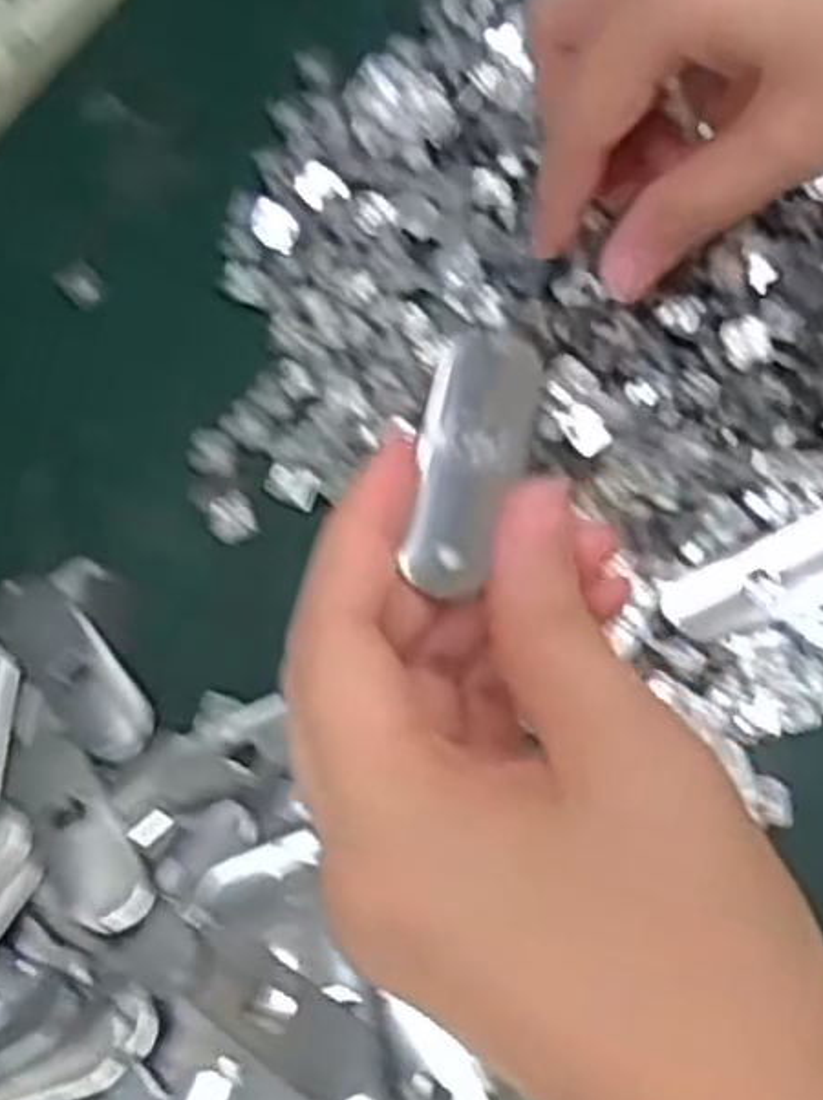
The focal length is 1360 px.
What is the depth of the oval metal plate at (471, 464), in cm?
24.7
